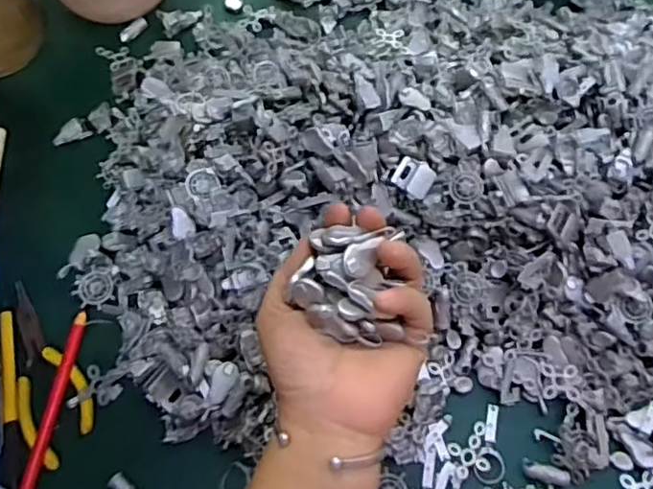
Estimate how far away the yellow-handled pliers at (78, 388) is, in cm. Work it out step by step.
Opposite edges: (19, 281), (52, 471)
Actual span parallel to the image plane ≈ 14.0 cm
Apparent span = √((52 - 19)² + (471 - 281)²) = 193 px
Focal length ≈ 610 px
Depth = focal length · actual span / apparent span = 610 · 14.0 / 193 = 44.2 cm
